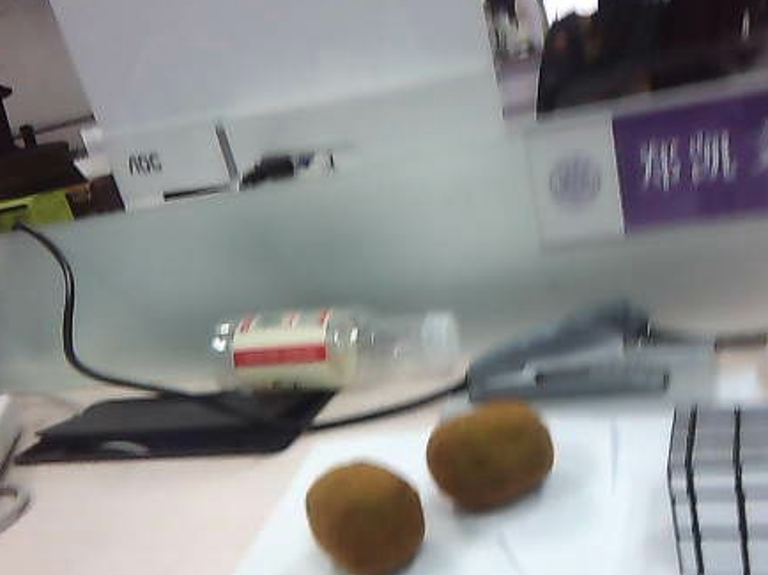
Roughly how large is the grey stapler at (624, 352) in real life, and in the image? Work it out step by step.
True size ≈ 15.3 cm
Edges: (492, 352), (714, 352)
Size in the image = 714 - 492 = 222 px
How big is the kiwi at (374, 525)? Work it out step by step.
True size ≈ 6.3 cm
Edges: (324, 475), (409, 560)
Size in the image = √((409 - 324)² + (560 - 475)²) = 120 px
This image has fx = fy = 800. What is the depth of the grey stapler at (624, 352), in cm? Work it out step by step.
Depth = focal length · true size / size in the image = 800 · 15.3 / 222 = 55.1 cm
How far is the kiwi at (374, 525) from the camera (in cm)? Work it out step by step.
Depth = focal length · true size / size in the image = 800 · 6.3 / 120 = 42.0 cm
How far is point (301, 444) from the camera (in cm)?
58.6
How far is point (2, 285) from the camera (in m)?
0.80
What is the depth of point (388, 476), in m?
0.42
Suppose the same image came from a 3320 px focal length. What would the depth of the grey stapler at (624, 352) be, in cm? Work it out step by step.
Depth = focal length · true size / size in the image = 3320 · 15.3 / 222 = 228.8 cm
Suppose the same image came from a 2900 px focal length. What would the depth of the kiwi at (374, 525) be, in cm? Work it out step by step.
Depth = focal length · true size / size in the image = 2900 · 6.3 / 120 = 152.2 cm
